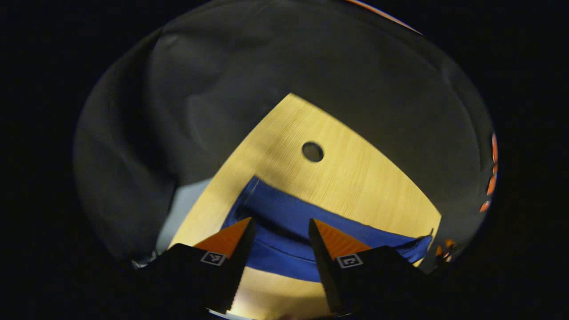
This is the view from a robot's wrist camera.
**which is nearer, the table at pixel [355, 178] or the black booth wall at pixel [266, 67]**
The black booth wall.

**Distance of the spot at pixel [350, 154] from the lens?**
36.6cm.

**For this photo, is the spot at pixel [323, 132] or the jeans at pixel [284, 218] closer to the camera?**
The jeans at pixel [284, 218].

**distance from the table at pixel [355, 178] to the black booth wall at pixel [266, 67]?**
40.9cm.

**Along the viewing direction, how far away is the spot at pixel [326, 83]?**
26.3cm.

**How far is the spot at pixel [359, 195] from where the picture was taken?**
33.9cm.

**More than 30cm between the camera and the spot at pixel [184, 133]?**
Yep.

